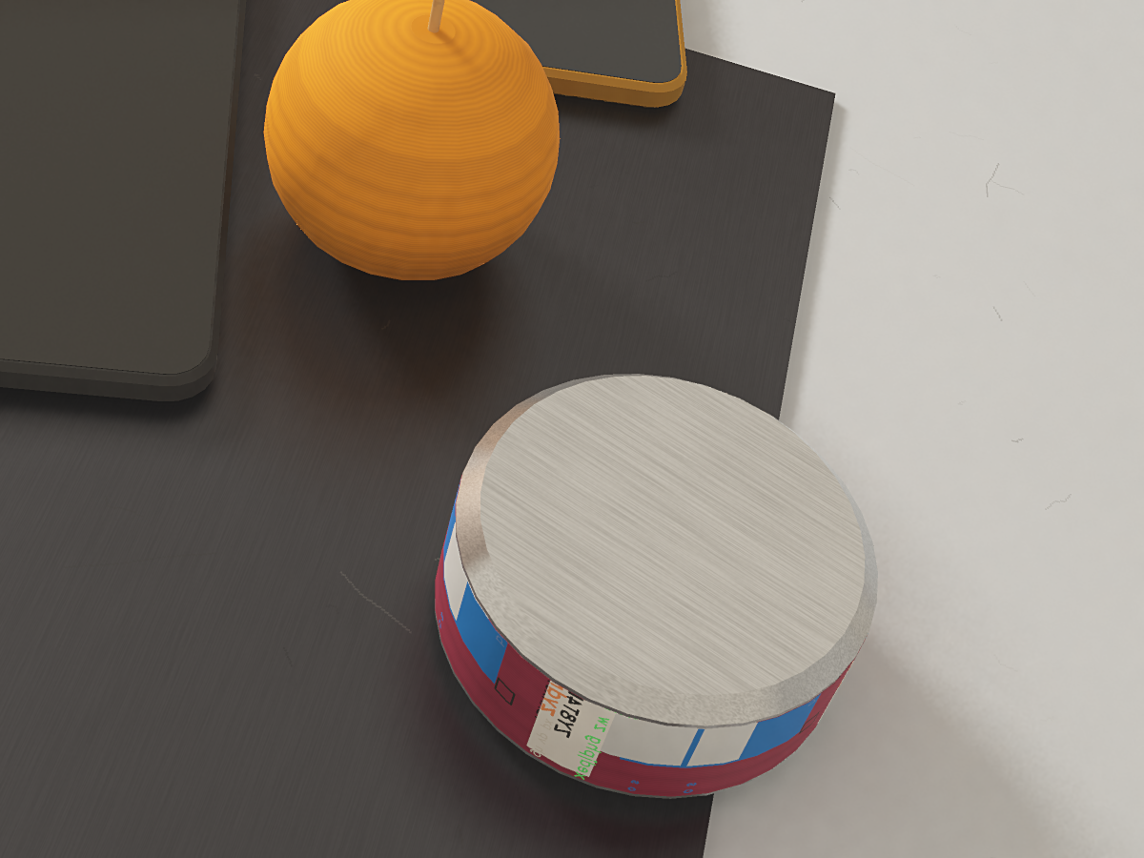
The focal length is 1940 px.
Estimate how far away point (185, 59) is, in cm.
47.3
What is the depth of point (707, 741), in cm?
35.7
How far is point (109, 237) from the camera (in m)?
0.430
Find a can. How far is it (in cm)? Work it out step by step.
Pixel: (652, 584)
Opposite edges: (458, 490), (841, 681)
Span in the image = √((841 - 458)² + (681 - 490)²) = 428 px
Real span ≈ 8.2 cm
Distance from the camera = focal length × real span / span in the image = 1940 × 8.2 / 428 = 37.2 cm
